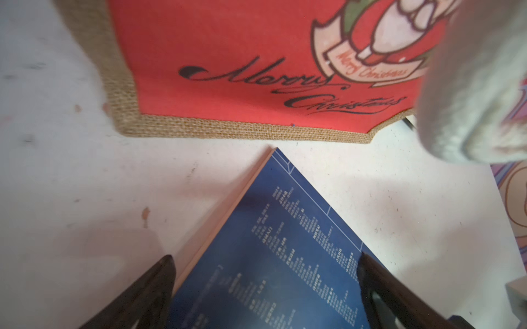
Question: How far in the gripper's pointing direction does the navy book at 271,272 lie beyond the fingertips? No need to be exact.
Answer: 2 cm forward.

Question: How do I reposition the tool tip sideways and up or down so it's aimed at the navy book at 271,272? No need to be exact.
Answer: It needs 1 cm right and 3 cm down.

